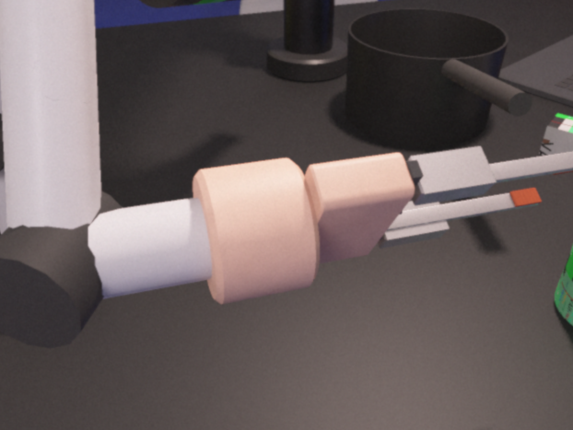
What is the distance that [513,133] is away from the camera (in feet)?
2.437

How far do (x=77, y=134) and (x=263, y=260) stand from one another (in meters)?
0.101

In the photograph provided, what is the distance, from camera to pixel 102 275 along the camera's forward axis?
0.258 m

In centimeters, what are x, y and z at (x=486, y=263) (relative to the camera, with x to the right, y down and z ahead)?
(18.8, 4.6, 53.1)

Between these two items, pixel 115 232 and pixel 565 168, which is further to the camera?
pixel 565 168

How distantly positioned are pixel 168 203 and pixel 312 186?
71mm

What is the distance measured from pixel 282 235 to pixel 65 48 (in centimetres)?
12.7

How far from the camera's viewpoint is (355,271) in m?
0.523

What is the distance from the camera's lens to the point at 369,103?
714 millimetres

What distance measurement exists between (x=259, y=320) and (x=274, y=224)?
0.747 feet

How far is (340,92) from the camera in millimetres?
850

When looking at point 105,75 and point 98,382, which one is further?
point 105,75

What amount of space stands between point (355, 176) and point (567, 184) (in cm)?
47.4

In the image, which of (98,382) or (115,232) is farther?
(98,382)

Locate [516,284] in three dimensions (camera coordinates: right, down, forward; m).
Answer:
(0.206, 0.063, 0.508)

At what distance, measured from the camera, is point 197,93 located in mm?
846

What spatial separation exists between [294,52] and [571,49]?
483mm

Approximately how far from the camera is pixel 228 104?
2.674 feet

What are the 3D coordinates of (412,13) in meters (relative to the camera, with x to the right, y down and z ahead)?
(0.179, -0.287, 0.806)

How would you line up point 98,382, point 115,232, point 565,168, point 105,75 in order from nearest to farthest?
point 115,232 → point 565,168 → point 98,382 → point 105,75

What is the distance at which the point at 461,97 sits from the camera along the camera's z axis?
67.7 cm

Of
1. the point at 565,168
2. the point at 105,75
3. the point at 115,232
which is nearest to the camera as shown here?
the point at 115,232

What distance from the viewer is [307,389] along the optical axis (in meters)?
0.417
